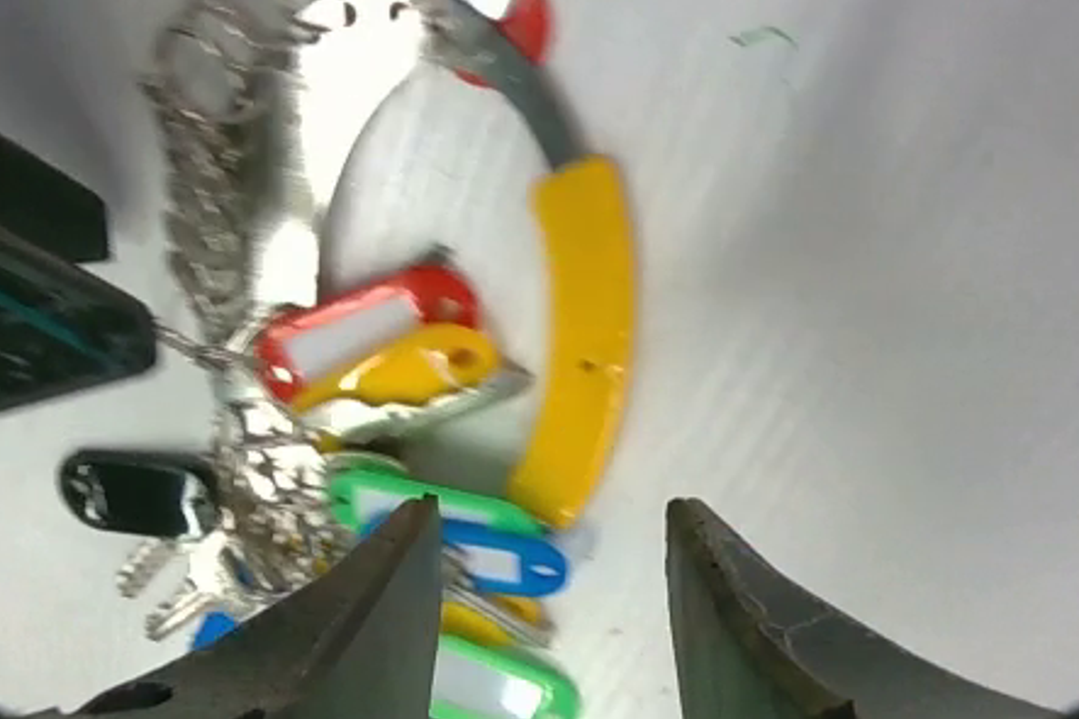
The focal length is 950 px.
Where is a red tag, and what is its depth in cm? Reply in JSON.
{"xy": [308, 344], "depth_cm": 20.3}
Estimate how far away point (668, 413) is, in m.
0.20
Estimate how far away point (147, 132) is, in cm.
19.8
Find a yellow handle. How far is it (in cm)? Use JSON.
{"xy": [578, 201], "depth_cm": 18.3}
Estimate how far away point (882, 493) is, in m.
0.20
